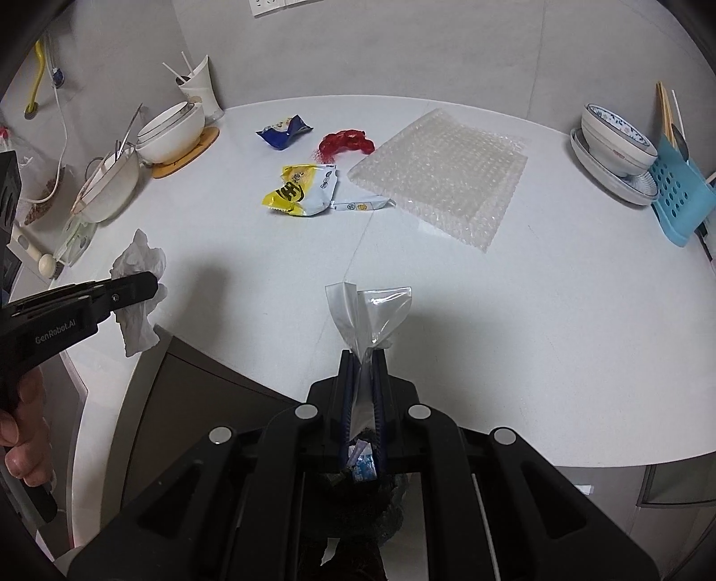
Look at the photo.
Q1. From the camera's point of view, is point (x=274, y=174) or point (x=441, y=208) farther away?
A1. point (x=274, y=174)

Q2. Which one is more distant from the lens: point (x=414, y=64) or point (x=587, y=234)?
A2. point (x=414, y=64)

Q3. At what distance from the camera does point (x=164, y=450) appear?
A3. approx. 29 centimetres

